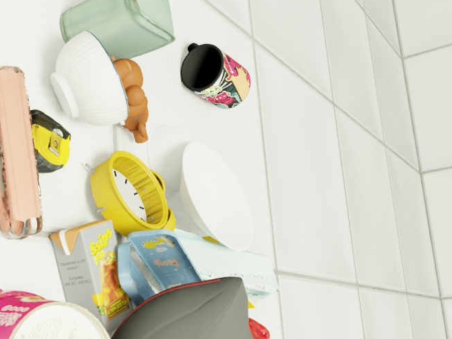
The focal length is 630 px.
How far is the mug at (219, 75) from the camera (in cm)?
108.1
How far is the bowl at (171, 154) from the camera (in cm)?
96.5
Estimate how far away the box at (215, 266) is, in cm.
90.6
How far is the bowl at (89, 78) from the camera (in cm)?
76.6
